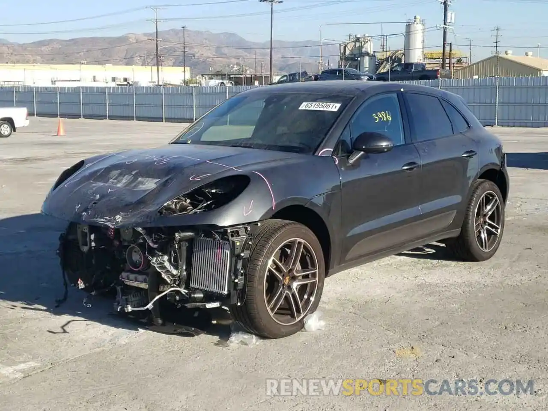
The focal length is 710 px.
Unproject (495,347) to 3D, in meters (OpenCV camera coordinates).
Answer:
(1.48, 0.95, 4.71)

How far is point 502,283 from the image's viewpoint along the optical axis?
6.28 meters

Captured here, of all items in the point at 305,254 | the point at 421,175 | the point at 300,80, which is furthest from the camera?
the point at 300,80

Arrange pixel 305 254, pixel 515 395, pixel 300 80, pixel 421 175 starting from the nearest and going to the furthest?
pixel 515 395 → pixel 305 254 → pixel 421 175 → pixel 300 80

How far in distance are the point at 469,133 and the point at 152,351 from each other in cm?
385

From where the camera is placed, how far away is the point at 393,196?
5703mm

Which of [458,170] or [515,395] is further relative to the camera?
[458,170]

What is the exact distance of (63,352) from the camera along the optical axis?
4.63 metres

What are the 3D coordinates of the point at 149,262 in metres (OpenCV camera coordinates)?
(-0.81, 0.37, 4.57)

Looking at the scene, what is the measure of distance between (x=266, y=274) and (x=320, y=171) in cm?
92

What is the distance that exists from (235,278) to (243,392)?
766 millimetres

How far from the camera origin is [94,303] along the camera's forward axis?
18.5 ft

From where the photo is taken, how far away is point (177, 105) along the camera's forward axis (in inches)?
1612

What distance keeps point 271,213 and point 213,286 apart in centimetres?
61

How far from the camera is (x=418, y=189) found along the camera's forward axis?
597 centimetres

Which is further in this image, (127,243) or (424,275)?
(424,275)

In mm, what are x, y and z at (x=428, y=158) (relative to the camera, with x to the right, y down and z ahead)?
(1338, -409, 6098)

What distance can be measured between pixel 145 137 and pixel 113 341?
22.6m

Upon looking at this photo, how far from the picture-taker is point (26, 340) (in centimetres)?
485

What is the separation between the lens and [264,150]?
5.36 metres

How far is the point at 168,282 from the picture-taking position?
4.54 meters

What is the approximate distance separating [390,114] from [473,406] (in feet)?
9.23

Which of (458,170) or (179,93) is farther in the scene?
(179,93)
